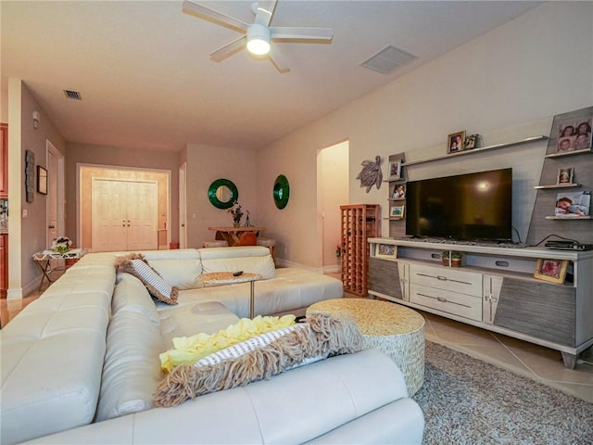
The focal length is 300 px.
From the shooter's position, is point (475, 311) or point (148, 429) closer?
point (148, 429)

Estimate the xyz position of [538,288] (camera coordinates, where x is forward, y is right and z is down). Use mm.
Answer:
(2148, 1742, 476)

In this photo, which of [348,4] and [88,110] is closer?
[348,4]

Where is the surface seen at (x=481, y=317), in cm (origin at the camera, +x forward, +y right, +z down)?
(249, 154, 79)

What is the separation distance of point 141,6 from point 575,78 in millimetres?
3464

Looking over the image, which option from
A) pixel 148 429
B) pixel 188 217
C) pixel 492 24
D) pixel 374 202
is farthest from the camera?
pixel 188 217

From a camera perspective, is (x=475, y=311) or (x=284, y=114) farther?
(x=284, y=114)

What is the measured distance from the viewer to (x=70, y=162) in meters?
6.57

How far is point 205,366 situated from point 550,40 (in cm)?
337

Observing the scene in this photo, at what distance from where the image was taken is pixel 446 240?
3.00 metres

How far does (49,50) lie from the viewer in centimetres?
305

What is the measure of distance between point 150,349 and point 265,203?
6.11m

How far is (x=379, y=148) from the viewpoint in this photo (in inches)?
158

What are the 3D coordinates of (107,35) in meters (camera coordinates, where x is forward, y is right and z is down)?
(2.81, -1.77, -1.75)

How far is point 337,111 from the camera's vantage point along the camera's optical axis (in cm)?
474

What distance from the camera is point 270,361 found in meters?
0.75

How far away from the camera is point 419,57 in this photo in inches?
128

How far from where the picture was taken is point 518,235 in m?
2.59

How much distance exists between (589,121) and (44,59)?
16.6ft

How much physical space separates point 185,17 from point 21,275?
3.72m

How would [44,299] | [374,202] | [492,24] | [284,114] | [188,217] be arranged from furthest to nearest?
[188,217] → [284,114] → [374,202] → [492,24] → [44,299]

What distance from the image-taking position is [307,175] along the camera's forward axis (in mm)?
5508

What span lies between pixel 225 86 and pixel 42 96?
2640mm
